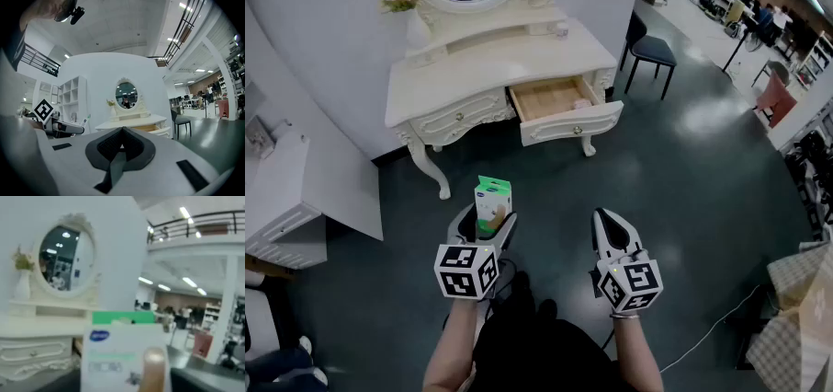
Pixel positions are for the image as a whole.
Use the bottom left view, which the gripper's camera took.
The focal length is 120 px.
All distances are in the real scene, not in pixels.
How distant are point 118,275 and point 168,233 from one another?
3127mm

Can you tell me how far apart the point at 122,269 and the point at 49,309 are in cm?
80.8

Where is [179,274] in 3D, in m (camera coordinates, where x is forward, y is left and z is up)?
(4.515, -2.243, 0.830)

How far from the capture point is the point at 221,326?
1.928 meters

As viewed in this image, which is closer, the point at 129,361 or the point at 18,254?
the point at 129,361

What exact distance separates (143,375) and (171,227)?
13.897 ft

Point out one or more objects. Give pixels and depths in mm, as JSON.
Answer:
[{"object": "upright green-and-white box", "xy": [126, 382], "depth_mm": 69}]

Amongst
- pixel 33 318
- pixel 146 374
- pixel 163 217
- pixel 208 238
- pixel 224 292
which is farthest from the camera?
pixel 163 217

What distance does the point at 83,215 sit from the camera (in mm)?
897

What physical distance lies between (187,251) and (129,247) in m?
2.206

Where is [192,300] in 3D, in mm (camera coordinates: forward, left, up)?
(5538, -3505, -251)

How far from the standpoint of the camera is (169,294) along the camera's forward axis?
245.32 inches

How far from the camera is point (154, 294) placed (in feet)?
21.196

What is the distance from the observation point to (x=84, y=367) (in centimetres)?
7.6

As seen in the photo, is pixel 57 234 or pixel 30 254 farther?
pixel 57 234

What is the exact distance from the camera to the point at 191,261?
339.7 centimetres

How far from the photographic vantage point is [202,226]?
8.973ft

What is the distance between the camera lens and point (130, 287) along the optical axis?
1.408 metres
